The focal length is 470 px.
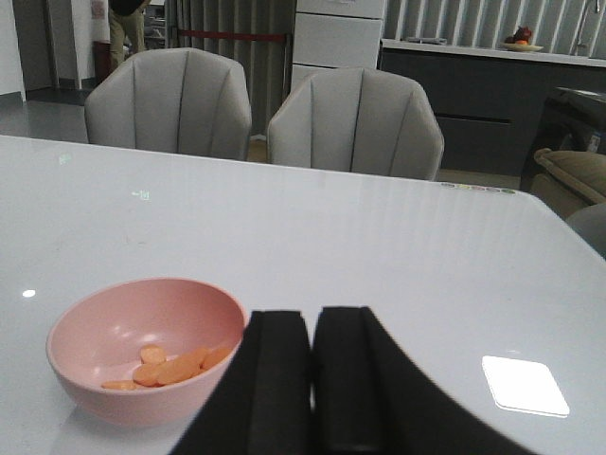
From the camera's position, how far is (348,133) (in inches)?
53.22

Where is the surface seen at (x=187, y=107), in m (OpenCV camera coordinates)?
(-0.342, -0.329, 1.412)

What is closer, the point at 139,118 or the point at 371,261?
the point at 371,261

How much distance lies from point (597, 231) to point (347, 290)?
1.855 feet

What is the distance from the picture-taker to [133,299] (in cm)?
39.1

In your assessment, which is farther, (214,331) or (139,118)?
(139,118)

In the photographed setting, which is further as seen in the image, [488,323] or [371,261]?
[371,261]

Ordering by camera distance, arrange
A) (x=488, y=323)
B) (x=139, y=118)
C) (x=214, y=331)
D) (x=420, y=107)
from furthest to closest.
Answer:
(x=139, y=118), (x=420, y=107), (x=488, y=323), (x=214, y=331)

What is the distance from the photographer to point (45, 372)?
0.368 m

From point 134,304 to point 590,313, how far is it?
0.473m

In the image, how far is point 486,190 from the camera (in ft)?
2.902

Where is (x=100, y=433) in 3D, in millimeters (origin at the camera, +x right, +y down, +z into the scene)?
(-135, 147, 319)

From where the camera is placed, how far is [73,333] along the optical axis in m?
0.350

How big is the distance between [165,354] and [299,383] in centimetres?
32.8

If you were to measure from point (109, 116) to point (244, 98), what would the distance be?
0.392m

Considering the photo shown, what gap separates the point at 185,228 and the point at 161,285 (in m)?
0.235

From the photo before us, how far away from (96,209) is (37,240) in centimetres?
10.9

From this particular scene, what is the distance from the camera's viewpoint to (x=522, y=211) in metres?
0.793

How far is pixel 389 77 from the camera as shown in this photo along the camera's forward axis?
134.4cm

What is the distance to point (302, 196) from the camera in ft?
2.556

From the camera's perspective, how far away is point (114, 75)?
135.4 cm

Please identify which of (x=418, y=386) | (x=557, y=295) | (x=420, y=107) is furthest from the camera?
(x=420, y=107)

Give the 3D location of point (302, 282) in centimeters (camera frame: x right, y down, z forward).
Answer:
(0.2, 7.4, 52.3)
